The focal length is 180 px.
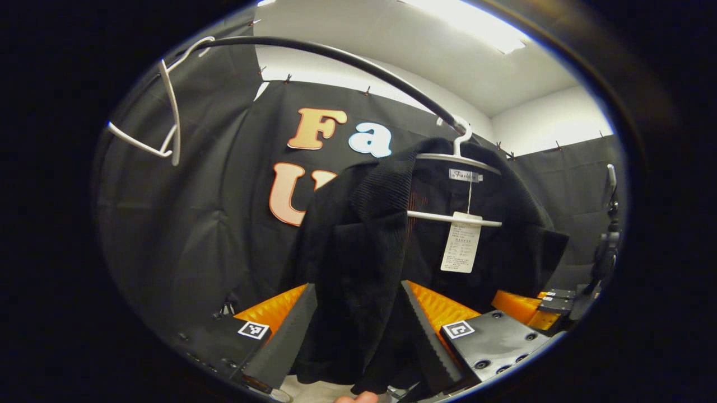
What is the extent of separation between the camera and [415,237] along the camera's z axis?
24.2 cm

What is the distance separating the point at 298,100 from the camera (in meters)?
0.884

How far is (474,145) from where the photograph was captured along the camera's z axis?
0.757 ft

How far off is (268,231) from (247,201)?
0.689 feet

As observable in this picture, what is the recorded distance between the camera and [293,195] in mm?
765

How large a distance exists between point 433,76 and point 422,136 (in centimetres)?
141.7

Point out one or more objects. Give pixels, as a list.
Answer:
- spare white hanger (176, 129)
- black wall cloth (196, 224)
- bright ceiling light (476, 22)
- curved black rail (338, 56)

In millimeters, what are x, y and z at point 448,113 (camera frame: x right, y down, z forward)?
(153, -173, 238)

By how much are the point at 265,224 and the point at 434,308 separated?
0.827 m

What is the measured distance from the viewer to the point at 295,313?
0.089 m

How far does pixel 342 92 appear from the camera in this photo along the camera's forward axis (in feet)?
3.142

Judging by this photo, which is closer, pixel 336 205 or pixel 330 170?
pixel 336 205

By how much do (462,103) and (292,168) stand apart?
178.2cm

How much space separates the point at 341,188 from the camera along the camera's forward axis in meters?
0.269

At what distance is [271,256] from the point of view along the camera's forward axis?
28.98 inches

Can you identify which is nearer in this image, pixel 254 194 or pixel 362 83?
pixel 254 194

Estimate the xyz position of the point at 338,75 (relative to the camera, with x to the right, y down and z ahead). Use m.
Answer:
(-0.162, -1.158, 1.063)

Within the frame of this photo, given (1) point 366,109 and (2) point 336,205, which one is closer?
(2) point 336,205
